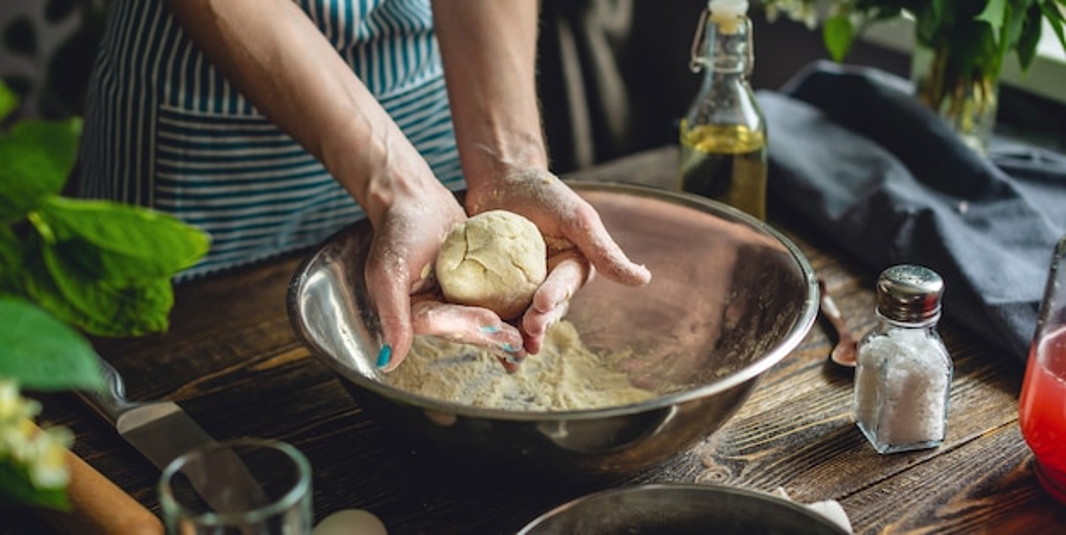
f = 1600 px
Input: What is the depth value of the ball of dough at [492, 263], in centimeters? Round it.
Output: roughly 105 cm
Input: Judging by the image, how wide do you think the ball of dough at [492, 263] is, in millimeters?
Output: roughly 74 mm
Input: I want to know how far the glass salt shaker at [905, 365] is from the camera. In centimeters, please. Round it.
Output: roughly 100 cm
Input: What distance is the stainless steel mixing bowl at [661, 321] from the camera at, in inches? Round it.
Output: roughly 45 in
